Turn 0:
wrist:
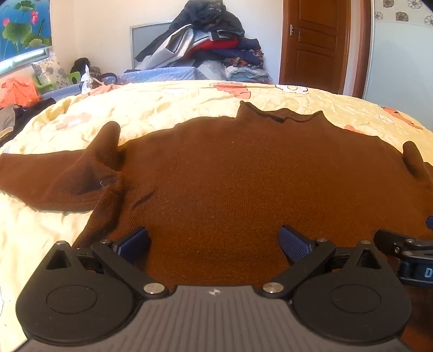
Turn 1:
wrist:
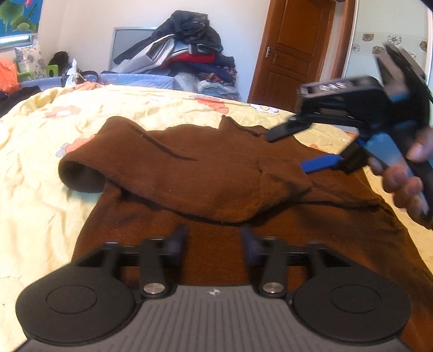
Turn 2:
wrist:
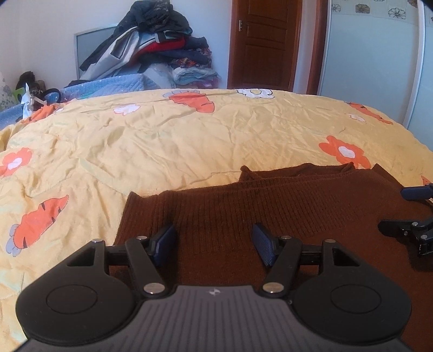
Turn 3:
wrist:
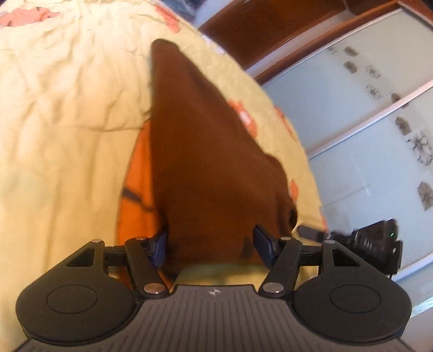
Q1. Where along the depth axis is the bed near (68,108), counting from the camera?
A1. 0.121 m

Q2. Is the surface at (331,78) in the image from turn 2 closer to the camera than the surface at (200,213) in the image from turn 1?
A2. no

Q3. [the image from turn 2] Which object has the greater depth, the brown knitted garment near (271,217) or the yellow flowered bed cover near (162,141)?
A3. the yellow flowered bed cover

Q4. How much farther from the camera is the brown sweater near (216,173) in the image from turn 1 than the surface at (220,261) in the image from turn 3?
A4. 0.081 m

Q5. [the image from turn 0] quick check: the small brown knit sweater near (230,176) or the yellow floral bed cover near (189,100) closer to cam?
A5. the small brown knit sweater

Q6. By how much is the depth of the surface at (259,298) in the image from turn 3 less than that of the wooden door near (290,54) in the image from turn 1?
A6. 2.007 m

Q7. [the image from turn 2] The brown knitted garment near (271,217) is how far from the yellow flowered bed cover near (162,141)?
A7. 0.190 m

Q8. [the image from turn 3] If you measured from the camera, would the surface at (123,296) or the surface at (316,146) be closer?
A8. the surface at (123,296)

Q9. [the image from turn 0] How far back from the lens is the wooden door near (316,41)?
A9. 1.759 m

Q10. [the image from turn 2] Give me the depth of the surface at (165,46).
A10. 1.425 m

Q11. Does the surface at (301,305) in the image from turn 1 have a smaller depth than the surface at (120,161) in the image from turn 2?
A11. yes

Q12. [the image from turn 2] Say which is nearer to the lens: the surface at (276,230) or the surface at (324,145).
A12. the surface at (276,230)

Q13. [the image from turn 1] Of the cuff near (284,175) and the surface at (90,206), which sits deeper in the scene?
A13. the cuff near (284,175)

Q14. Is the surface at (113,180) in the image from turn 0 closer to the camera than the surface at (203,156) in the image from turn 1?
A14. yes

